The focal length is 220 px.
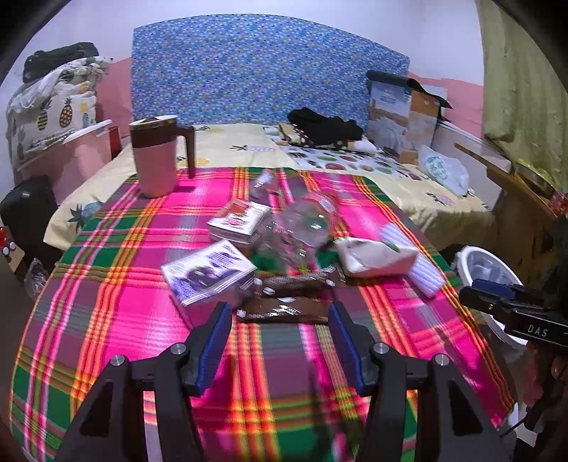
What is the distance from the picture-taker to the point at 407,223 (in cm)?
35.4

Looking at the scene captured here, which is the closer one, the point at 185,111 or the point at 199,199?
the point at 199,199

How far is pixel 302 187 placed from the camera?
39.6 centimetres

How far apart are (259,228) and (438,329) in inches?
9.02

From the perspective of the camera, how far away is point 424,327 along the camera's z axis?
186 millimetres

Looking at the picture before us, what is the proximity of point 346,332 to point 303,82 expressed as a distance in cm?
149.5

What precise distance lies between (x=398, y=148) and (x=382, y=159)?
18.3cm

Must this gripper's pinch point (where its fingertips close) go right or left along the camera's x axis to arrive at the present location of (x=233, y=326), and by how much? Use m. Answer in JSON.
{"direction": "left", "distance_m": 0.041}

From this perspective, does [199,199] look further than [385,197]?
No

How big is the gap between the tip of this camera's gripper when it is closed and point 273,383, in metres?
0.066

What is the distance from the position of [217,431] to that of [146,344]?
0.092 metres

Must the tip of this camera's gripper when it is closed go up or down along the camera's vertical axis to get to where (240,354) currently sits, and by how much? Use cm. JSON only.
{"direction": "down", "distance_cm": 4.8}

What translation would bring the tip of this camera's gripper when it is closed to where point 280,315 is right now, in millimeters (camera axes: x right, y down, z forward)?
(-1, 22, 51)

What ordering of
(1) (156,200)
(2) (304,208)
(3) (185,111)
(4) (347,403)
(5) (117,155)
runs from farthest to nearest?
(3) (185,111) > (5) (117,155) > (1) (156,200) > (2) (304,208) > (4) (347,403)

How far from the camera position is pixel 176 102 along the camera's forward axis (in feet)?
3.352

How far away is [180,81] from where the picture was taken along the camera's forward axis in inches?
36.97

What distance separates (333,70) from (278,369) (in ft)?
5.211

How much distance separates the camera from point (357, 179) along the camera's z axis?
0.473 meters

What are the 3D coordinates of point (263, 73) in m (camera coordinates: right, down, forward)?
(-0.114, -1.081, 1.020)

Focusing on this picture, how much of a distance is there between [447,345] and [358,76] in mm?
1620

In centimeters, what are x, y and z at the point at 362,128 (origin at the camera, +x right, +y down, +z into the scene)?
(59.3, -88.2, 135.3)

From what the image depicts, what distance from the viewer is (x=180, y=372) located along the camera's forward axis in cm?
6.4

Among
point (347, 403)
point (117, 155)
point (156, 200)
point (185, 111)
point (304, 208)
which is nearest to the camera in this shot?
point (347, 403)

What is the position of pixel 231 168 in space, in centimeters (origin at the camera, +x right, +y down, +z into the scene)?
(-10.6, -17.2, 43.5)

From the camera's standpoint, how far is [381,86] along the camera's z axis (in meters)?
1.004

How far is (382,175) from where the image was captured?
2.692 feet

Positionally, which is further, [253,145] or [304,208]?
[253,145]
